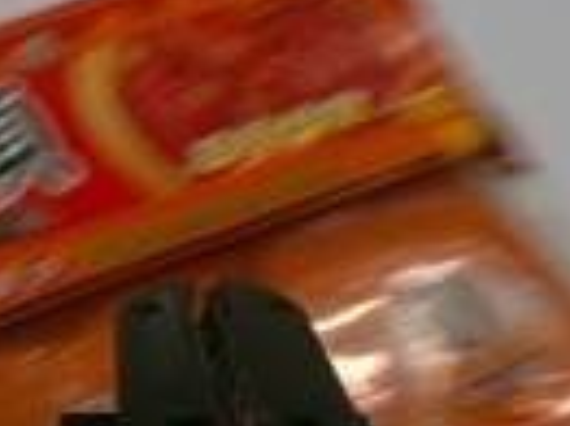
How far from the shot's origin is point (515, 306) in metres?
0.199

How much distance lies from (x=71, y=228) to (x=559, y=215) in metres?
0.119

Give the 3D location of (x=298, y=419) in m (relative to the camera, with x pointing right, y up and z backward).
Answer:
(0.001, -0.017, -0.077)

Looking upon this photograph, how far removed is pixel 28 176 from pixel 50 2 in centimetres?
7.8

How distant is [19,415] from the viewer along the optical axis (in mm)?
161

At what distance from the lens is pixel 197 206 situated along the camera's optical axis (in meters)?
0.202

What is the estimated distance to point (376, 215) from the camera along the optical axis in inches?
8.27

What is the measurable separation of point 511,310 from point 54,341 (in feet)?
0.298

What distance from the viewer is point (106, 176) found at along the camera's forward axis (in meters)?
0.204

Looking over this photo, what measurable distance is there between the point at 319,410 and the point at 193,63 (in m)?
0.164

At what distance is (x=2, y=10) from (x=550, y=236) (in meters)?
0.151

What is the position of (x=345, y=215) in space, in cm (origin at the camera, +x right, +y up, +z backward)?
(1.2, -0.1, -20.8)

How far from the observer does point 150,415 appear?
0.247 feet

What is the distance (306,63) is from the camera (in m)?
0.239

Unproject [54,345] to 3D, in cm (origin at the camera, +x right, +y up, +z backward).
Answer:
(-4.3, -2.5, -17.2)

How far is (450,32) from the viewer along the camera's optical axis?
0.941 feet

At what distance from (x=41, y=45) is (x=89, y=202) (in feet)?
0.158

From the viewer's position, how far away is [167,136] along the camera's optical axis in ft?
0.705
